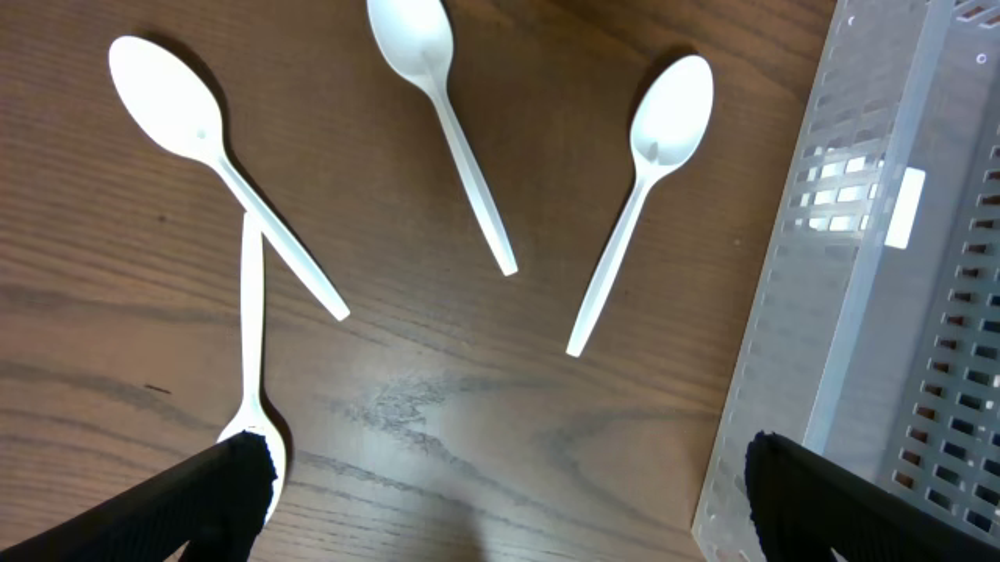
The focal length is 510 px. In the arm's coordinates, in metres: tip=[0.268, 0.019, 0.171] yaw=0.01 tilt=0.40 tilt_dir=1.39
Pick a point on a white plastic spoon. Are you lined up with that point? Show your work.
White plastic spoon: at (164, 94)
Where the gripper would land: (476, 321)
Error right in the image ≈ -0.154 m
Error up in the image ≈ 0.115 m
Image right, in the arm's axes = (cos(yaw), sin(yaw)) = (cos(0.01), sin(0.01)) = (1.000, 0.010)
Image up, in the arm's axes = (-sin(yaw), cos(yaw)) = (-0.010, 1.000)
Move = error right × image right + error up × image up = -0.154 × (1.000, 0.010) + 0.115 × (-0.010, 1.000) = (-0.155, 0.113) m
Target = tip + move = (0.268, 0.019) + (-0.155, 0.113) = (0.113, 0.132) m
Distance to move = √((-0.155)² + 0.113²) = 0.192 m
Lined up (within 0.02 m)? 0.192 ≥ 0.02, so no
